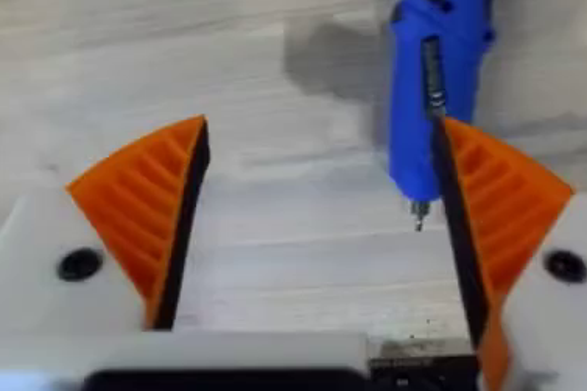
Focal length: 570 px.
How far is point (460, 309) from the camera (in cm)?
38.2
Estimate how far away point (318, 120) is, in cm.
35.6
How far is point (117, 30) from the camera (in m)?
0.355
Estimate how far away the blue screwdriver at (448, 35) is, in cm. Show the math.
True size: about 5.3 cm
Opposite edges: (393, 32), (493, 39)
Apparent size = sqrt((493 - 393)^2 + (39 - 32)^2) = 100 px
Depth = focal length * true size / apparent size = 570 * 5.3 / 100 = 30.2 cm
